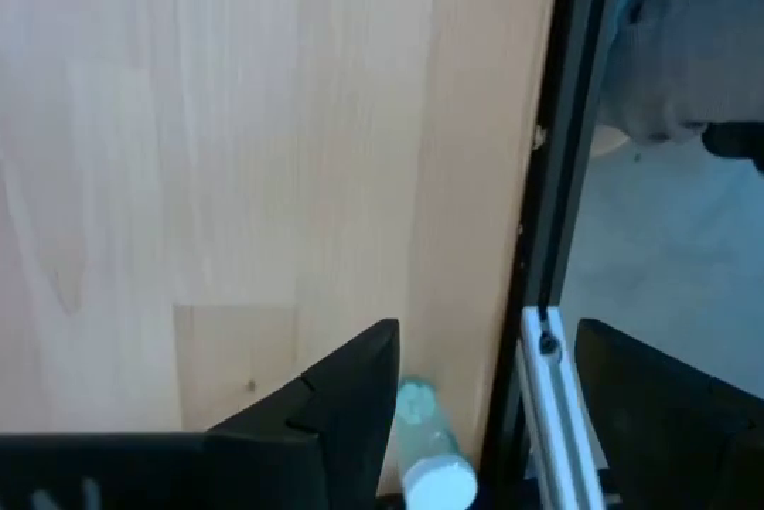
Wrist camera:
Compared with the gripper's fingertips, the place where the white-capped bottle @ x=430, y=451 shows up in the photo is lower.
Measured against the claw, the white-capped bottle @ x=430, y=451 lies left.
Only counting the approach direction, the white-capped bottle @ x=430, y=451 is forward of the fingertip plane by 0.041 meters.
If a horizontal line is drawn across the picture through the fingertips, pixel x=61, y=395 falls below it.
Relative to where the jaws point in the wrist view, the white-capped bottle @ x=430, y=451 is 0.072 meters down.
